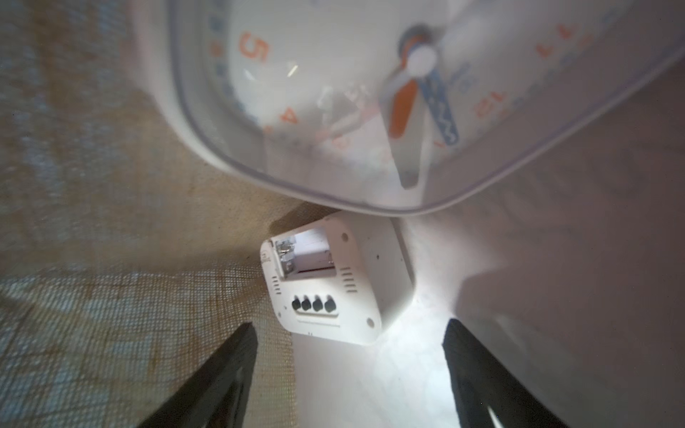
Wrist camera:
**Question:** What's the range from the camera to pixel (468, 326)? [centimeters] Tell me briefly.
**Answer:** It's about 11.6cm away.

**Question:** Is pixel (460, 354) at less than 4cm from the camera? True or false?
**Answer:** False

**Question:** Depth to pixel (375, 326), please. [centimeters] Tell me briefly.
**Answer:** Depth: 10.6cm.

